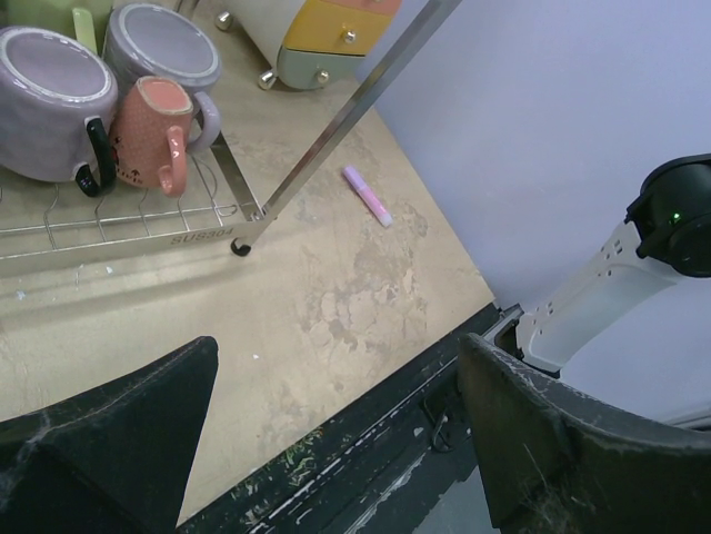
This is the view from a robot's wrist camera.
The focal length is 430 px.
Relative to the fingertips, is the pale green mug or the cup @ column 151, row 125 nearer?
The cup is the closer one.
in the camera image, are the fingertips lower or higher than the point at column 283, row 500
The fingertips are higher in the camera image.
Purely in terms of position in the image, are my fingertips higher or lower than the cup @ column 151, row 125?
In the image, the fingertips appear lower than the cup @ column 151, row 125.
